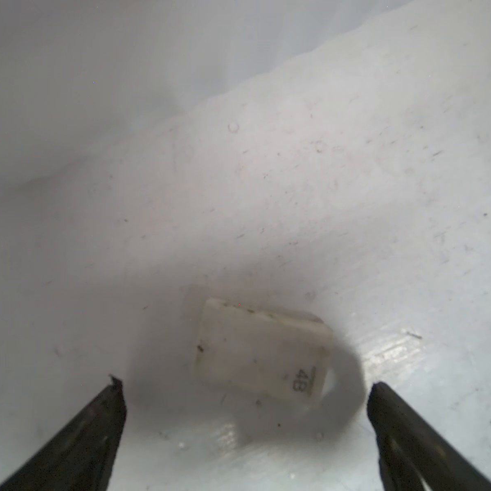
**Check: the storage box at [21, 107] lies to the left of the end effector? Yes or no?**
Yes.

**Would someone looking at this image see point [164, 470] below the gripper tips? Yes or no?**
Yes.

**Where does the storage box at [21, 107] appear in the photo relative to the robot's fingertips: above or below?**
Above.

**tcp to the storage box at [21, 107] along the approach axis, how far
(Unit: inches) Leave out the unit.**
1.5

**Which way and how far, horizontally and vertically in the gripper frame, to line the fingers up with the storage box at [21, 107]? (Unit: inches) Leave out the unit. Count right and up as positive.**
-2.9, 3.3

